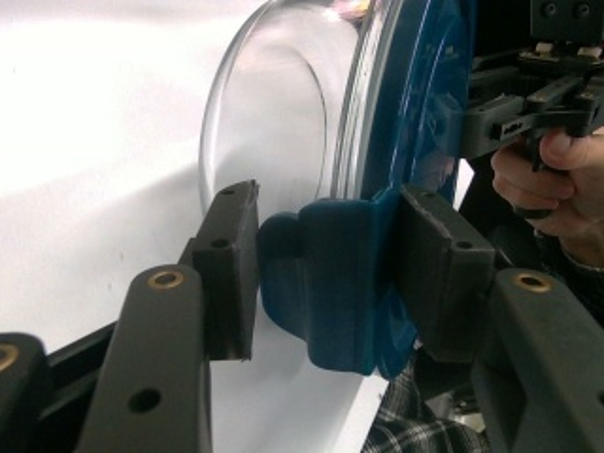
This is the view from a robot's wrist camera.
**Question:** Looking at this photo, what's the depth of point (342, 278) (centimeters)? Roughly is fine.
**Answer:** It's 10 centimeters away.

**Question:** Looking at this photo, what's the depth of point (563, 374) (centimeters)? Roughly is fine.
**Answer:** It's 5 centimeters away.

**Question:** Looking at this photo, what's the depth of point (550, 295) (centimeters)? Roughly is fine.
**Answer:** It's 7 centimeters away.

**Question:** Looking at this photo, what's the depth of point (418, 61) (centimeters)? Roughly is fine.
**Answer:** It's 11 centimeters away.

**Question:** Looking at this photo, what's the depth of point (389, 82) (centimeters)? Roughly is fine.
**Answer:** It's 11 centimeters away.

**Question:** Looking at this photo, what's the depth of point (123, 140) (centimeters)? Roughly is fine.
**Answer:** It's 17 centimeters away.

